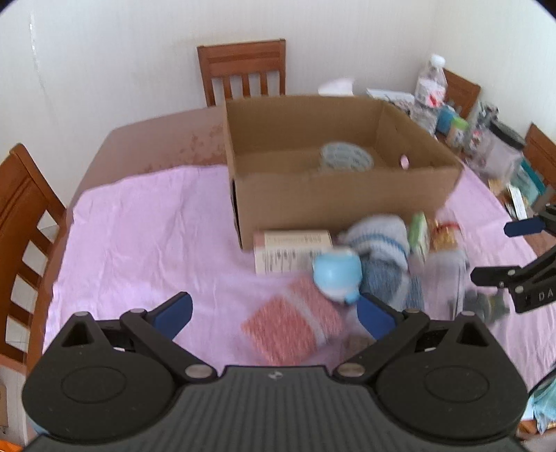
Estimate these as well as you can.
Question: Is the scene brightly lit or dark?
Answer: Brightly lit

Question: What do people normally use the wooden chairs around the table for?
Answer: Sitting on

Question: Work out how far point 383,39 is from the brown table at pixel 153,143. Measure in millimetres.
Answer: 1284 mm

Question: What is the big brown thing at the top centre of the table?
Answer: An open cardboard box

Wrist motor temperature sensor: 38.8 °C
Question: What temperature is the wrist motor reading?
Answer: 38.8 °C

